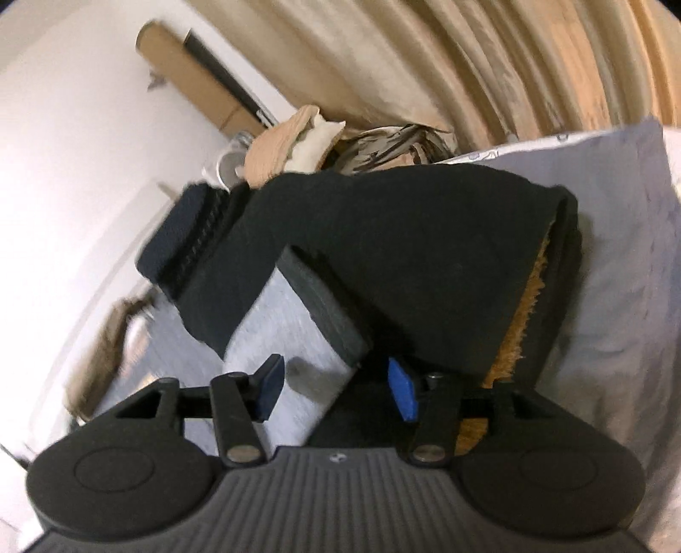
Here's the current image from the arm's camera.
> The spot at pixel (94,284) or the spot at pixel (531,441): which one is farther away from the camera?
the spot at pixel (94,284)
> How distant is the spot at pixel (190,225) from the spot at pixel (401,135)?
89.4 centimetres
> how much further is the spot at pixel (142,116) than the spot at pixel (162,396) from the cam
139.6 centimetres
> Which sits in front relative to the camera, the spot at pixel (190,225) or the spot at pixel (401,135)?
the spot at pixel (190,225)
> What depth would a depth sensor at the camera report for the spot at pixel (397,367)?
11.2 centimetres
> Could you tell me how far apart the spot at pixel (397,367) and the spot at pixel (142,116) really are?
211.4 centimetres
